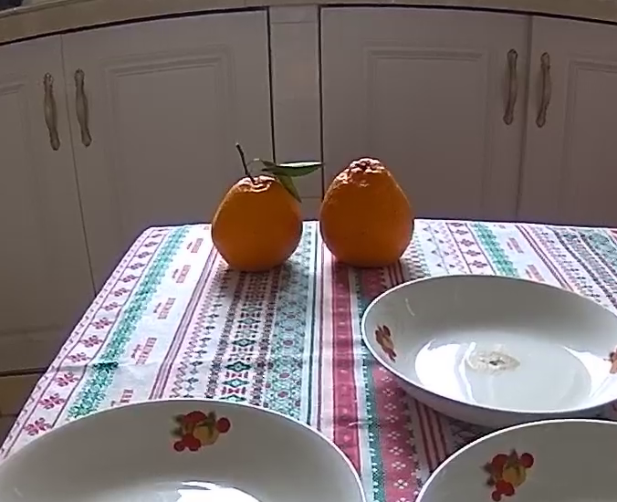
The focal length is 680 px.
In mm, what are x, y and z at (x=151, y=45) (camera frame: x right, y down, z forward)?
(-276, -374, 1156)

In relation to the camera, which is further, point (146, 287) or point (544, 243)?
point (544, 243)

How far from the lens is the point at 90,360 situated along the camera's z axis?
0.457 metres

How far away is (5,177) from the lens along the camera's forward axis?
1219 millimetres

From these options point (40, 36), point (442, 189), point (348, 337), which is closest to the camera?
point (348, 337)

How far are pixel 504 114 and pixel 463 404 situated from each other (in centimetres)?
99.4

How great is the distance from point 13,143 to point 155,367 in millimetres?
929

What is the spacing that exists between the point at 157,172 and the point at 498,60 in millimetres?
653

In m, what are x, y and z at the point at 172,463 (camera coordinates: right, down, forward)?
(-0.071, 0.106, 0.331)

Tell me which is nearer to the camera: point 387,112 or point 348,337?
point 348,337

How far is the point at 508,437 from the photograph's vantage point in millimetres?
305

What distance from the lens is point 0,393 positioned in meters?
1.368

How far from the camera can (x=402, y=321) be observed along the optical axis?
454 mm

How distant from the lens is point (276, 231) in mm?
581

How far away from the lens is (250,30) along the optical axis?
1.159 m

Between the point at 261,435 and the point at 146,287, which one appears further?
the point at 146,287

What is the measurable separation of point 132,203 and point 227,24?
14.75 inches

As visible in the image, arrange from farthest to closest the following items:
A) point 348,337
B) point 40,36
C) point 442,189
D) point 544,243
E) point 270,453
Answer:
point 442,189 → point 40,36 → point 544,243 → point 348,337 → point 270,453

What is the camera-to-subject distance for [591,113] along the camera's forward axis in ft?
4.020

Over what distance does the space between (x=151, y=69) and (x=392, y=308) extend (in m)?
0.874

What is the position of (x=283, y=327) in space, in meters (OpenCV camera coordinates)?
(-0.018, 0.055, 0.495)

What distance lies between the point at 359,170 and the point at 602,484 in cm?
34.7

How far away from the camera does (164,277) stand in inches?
22.93
